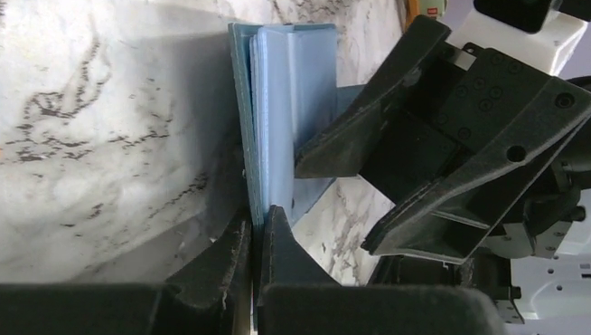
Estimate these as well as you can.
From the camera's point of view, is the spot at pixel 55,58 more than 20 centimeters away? No.
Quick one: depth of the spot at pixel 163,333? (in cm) 3.4 centimeters or so.
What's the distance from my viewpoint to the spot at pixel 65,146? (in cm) 9.1 centimeters, roughly.
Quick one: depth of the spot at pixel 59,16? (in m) 0.087 meters from the camera.
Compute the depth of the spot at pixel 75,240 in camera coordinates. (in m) I'd estimate 0.094 meters.
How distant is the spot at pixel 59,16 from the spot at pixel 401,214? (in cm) roughly 13.8 centimeters
